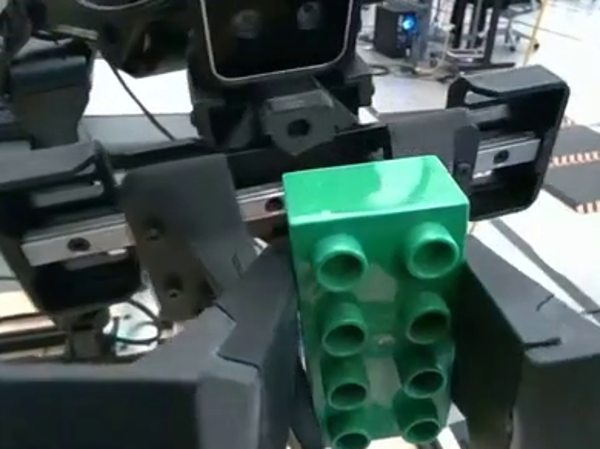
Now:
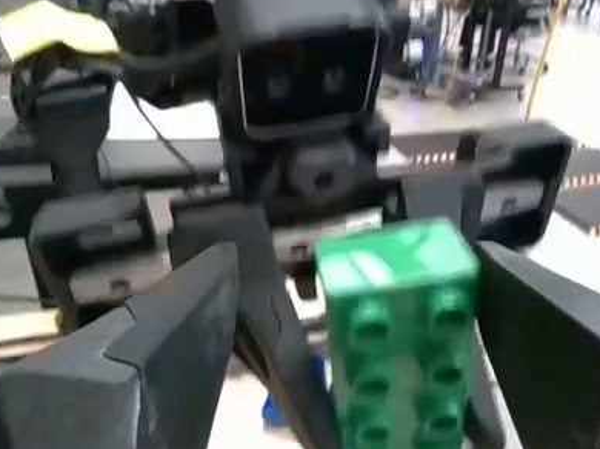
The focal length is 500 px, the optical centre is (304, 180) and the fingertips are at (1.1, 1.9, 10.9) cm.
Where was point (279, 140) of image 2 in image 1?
[249, 85]
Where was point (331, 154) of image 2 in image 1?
[306, 99]
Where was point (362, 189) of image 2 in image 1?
[342, 139]
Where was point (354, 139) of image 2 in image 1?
[333, 91]
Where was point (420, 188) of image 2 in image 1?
[408, 131]
